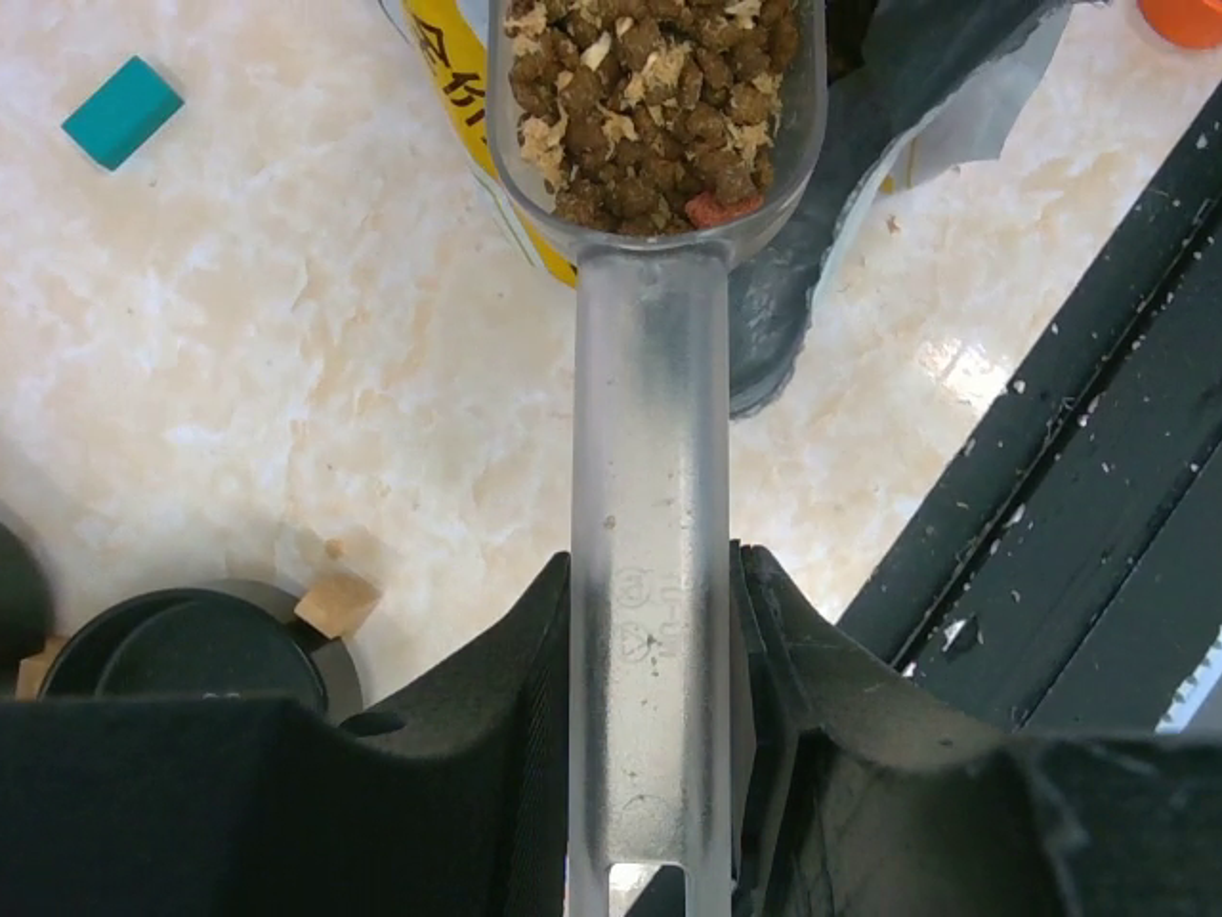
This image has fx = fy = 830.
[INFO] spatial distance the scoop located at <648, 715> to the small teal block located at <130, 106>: 17 in
